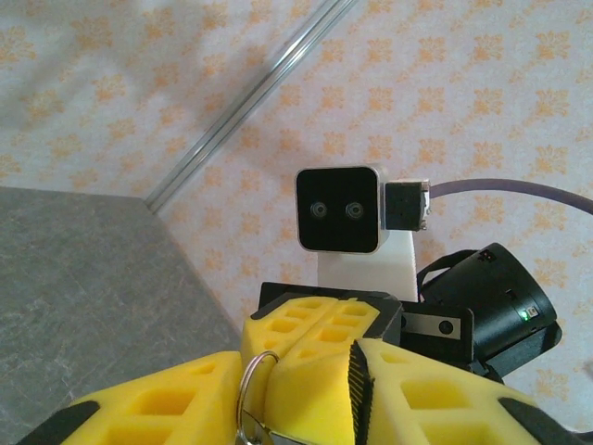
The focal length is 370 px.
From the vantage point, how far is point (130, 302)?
59.7 cm

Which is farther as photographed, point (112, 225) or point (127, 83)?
point (112, 225)

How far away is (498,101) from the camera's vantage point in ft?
2.067

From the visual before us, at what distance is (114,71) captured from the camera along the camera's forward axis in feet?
1.769

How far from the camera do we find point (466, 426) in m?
0.058

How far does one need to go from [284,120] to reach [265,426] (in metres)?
0.729

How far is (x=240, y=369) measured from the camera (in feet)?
0.286

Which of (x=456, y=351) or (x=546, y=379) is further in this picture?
(x=546, y=379)

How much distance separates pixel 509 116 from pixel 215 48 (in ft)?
1.712

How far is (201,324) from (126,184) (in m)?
0.334

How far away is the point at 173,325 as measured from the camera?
2.087 ft

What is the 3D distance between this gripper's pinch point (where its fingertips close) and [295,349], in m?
0.014

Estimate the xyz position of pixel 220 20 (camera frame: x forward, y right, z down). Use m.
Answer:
(0.590, -0.116, -0.330)

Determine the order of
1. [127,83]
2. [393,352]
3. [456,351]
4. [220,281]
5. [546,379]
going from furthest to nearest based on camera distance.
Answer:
[220,281] → [546,379] → [127,83] → [456,351] → [393,352]

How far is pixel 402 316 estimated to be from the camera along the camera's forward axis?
168mm

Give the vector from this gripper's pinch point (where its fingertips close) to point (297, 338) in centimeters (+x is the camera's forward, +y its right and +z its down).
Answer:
(2.2, 0.1, 0.2)

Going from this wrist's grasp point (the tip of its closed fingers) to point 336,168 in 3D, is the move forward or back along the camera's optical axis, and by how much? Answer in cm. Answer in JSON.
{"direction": "forward", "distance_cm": 7.8}

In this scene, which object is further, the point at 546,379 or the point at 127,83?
the point at 546,379

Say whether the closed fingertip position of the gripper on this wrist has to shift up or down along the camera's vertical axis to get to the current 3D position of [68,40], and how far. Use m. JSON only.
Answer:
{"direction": "up", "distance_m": 0.268}

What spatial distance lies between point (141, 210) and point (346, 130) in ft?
1.561

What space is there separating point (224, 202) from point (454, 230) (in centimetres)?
47.9

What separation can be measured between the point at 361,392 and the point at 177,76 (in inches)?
25.72

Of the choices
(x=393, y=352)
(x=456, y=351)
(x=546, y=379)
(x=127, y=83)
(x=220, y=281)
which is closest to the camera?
(x=393, y=352)

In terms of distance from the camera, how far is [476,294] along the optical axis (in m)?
0.213

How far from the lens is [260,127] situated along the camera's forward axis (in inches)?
31.12

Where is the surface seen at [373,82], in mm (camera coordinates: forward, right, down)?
(707, 159, -273)

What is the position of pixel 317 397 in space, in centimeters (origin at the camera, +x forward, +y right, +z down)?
(9.7, 0.7, 4.7)
